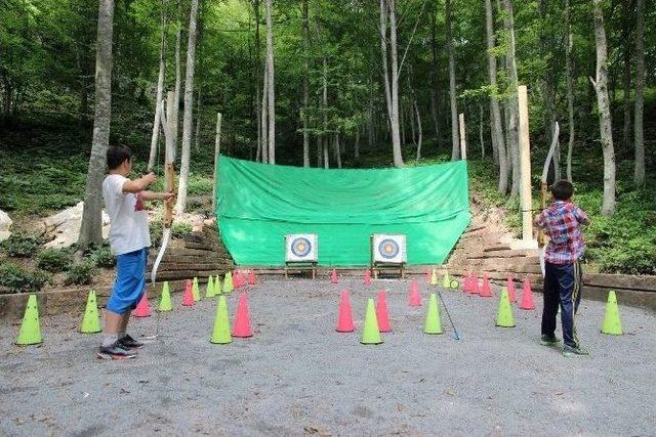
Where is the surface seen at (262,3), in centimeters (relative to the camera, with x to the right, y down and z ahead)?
(-341, -1127, 2666)

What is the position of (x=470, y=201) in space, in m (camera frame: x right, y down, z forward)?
(4.56, -0.56, 16.23)

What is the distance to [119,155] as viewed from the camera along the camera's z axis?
4.41 metres

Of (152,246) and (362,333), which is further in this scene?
(152,246)

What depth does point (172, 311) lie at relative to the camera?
23.7ft

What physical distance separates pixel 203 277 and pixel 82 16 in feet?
59.3

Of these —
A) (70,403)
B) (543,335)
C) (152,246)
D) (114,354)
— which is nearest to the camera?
(70,403)

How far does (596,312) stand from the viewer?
282 inches

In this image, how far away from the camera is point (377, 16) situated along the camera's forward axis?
27.7m

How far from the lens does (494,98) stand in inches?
637

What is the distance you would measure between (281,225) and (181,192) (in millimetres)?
2797

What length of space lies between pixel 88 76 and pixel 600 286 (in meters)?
21.6

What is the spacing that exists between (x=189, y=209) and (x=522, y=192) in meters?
9.32

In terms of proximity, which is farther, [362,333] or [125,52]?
[125,52]

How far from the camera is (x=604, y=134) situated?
36.3 ft

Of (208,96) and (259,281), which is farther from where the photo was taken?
(208,96)

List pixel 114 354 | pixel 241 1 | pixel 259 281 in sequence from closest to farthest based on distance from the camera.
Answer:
pixel 114 354
pixel 259 281
pixel 241 1

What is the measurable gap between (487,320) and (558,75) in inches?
628

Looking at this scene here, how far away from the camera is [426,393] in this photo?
11.2ft

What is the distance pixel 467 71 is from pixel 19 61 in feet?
79.8

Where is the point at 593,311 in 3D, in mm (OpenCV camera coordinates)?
(3782, 1326, 7238)

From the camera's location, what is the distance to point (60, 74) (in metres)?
24.2

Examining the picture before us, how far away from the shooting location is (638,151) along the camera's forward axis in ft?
46.6
